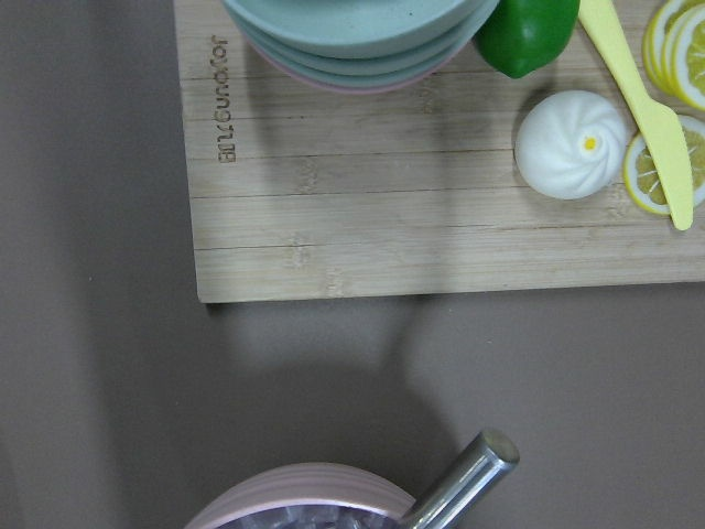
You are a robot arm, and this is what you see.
The segment joining the wooden board at pixel column 441, row 220 and the spot at column 615, row 260 has a length of 0.113 meters.
Between the spot at column 402, row 267 and the spot at column 650, row 507, the one that comes first in depth is the spot at column 402, row 267.
The wooden board at pixel column 441, row 220 sits 0.309 meters from the camera.
The depth of the spot at column 615, row 260 is 0.317 meters.
The spot at column 578, row 138 lies at roughly 0.269 meters from the camera.
Measured point to point, the spot at column 3, row 127 and the spot at column 650, row 507 are 0.498 meters apart.
The camera is separated from the spot at column 3, row 127 by 0.307 meters.
The image puts the spot at column 599, row 158 at a depth of 0.271 meters.
